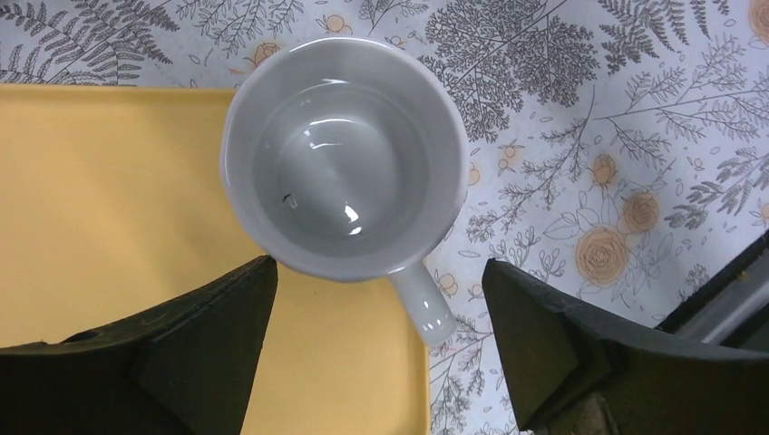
Q1. fingers to the yellow tray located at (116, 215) how far
(in millimeters)
A1. Something like 154 millimeters.

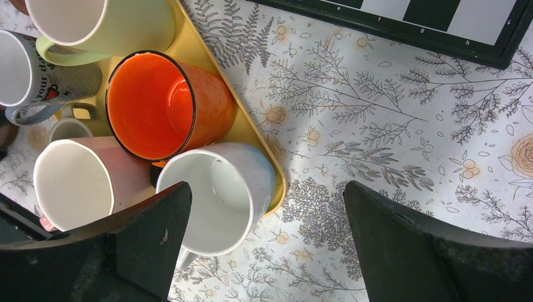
Q2. fingers to the white cup located at (236, 167) how far
(in millimeters)
A2. Something like 59 millimeters.

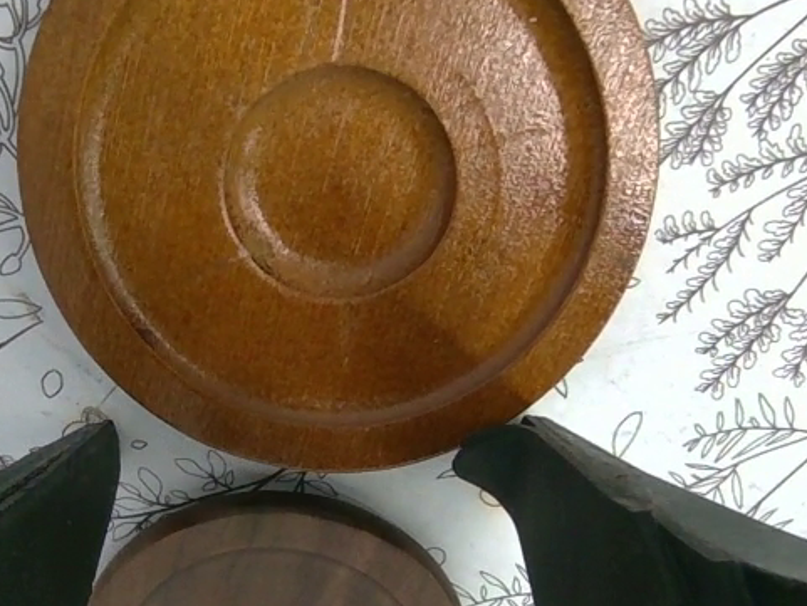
Q3. fingers to the round dark-brown wooden coaster located at (339, 118) how far
(in millimeters)
A3. Something like 64 millimeters.

